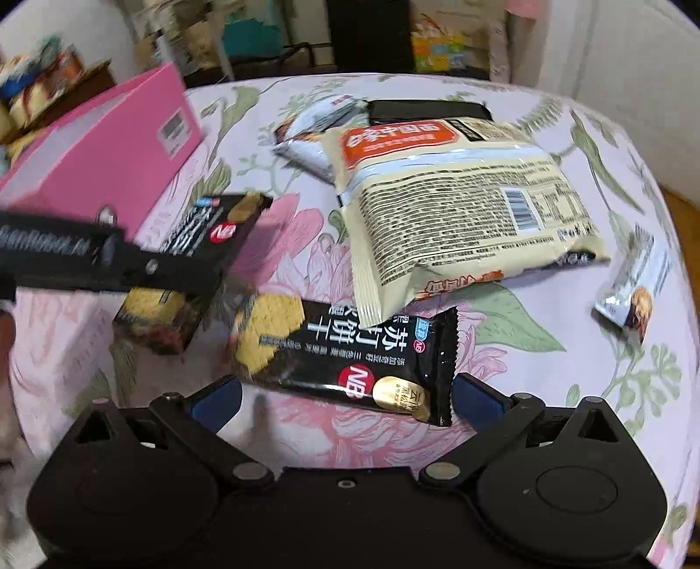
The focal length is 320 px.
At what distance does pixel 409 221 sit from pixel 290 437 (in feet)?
0.42

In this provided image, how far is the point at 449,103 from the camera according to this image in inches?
10.56

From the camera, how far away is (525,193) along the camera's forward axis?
170mm

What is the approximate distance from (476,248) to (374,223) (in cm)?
5.6

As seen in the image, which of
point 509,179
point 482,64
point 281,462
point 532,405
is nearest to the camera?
point 532,405

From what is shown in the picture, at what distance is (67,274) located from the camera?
74mm

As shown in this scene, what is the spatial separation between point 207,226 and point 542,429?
199 mm

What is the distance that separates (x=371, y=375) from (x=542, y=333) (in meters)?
0.10

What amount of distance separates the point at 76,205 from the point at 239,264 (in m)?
0.15

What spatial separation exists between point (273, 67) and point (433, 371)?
1.59 m

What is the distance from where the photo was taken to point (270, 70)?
1.20 meters

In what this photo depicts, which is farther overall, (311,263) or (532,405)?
(311,263)

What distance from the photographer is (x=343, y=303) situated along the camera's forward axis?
7.59 inches

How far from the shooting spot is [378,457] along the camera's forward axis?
148 millimetres

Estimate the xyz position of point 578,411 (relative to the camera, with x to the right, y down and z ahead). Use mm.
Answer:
(64, 29, 69)

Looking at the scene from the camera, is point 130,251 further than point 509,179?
No

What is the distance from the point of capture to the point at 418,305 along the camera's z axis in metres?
0.18

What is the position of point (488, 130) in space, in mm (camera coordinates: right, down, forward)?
(102, -124, 192)

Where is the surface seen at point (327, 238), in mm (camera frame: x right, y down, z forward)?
(-12, -46, 219)

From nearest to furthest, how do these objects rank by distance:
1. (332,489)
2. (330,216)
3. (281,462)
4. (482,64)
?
(332,489)
(281,462)
(330,216)
(482,64)

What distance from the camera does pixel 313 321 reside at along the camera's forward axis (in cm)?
17.3

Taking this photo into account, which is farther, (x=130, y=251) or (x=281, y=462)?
(x=281, y=462)

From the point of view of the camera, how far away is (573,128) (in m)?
0.26
